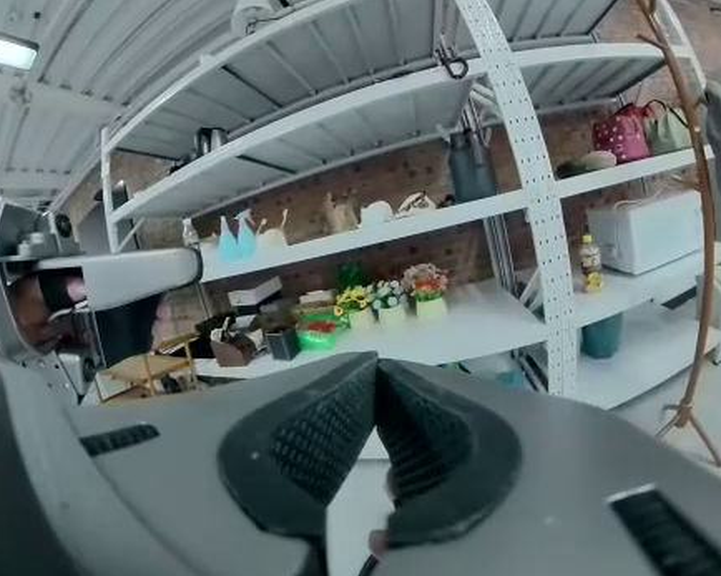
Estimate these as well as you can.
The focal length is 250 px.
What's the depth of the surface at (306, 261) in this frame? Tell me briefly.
I'd estimate 155 centimeters.
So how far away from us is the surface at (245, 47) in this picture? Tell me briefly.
That's 65 centimeters.
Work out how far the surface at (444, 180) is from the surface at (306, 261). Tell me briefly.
I'd say 95 centimeters.
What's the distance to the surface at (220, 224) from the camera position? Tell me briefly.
The camera is 164 centimeters from the surface at (220, 224).
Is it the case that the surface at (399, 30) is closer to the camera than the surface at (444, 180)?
Yes.
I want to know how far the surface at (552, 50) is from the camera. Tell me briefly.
Estimated at 43 centimeters.
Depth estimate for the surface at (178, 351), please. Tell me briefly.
About 125 centimeters.
